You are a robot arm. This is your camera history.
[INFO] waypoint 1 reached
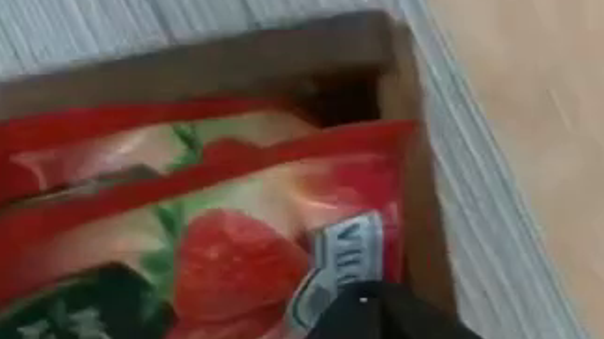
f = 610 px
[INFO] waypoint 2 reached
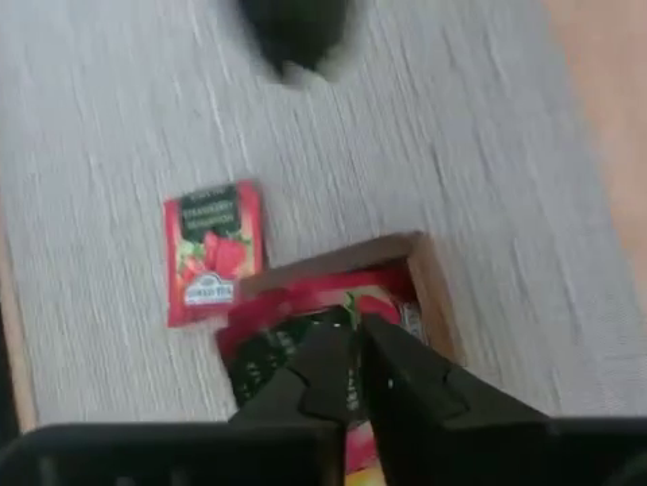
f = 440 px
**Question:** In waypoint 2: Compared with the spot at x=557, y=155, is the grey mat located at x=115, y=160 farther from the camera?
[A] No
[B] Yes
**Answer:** [B]

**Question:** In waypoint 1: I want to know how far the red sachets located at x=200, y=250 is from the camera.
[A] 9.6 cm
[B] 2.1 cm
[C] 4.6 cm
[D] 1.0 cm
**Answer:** [A]

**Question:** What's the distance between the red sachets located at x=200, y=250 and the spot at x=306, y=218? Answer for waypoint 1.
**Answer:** 1.8 cm

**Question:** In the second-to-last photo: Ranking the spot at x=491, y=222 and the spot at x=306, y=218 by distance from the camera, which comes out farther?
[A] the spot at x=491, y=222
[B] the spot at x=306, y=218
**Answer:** [A]

